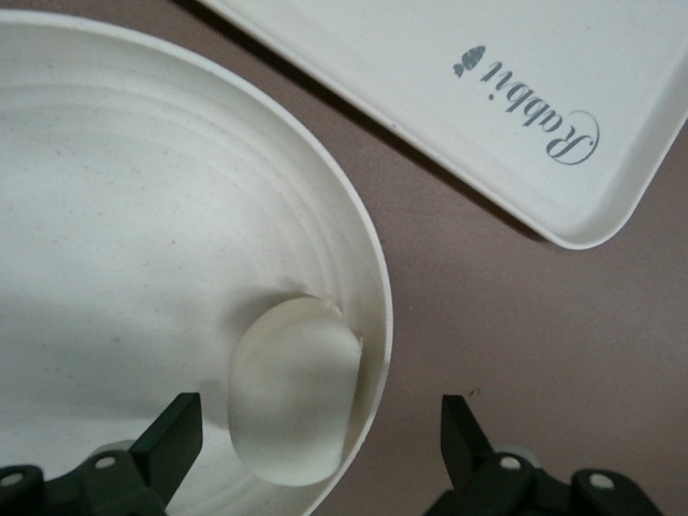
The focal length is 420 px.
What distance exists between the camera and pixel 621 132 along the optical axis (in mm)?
201

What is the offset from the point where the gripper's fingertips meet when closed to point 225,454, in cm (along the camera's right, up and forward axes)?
(-4.0, -1.6, 0.5)

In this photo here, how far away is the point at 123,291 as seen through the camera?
0.14 metres

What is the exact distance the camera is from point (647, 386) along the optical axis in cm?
25.5

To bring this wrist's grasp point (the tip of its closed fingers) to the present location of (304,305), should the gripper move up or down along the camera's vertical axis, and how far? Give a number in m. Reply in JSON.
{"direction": "up", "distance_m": 0.046}

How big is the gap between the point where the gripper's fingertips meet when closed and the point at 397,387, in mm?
45

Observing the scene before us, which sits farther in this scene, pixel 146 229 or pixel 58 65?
pixel 146 229

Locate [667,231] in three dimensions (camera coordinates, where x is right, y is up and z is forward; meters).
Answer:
(0.177, 0.017, 0.229)

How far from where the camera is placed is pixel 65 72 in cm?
12.2

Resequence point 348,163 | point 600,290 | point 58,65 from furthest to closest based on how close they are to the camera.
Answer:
1. point 600,290
2. point 348,163
3. point 58,65

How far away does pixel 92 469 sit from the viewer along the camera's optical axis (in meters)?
0.10

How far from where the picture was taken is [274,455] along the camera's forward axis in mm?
145

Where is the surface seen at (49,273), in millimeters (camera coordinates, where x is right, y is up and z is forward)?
(-96, -4, 134)

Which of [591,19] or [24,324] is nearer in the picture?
[24,324]

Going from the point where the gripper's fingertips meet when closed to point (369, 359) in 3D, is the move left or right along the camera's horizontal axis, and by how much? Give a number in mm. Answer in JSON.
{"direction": "right", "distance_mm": 19}

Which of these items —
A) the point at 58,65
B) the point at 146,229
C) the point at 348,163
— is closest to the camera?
the point at 58,65

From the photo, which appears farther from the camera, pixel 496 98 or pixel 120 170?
pixel 496 98

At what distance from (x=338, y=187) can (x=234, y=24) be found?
0.202 ft

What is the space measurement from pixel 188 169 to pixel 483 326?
14.8 cm

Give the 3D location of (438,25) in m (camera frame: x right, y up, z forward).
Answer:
(0.035, 0.091, 0.158)

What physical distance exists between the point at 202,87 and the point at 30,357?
4.18 inches

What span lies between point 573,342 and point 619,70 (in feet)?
0.45

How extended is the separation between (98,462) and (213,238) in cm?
7.5

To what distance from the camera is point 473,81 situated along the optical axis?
0.17m

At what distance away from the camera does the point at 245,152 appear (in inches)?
5.63

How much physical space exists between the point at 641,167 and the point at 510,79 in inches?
3.51

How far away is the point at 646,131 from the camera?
0.671 ft
